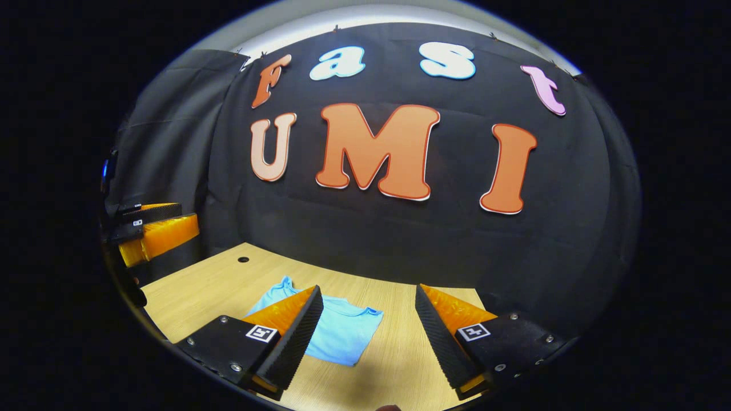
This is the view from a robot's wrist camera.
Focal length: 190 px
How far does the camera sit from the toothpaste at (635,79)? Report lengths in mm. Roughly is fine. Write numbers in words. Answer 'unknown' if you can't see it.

unknown

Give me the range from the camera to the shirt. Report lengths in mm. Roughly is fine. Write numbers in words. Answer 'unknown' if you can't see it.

Three hundred fifty millimetres.

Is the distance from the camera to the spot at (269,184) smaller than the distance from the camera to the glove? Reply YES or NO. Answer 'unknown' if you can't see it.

unknown

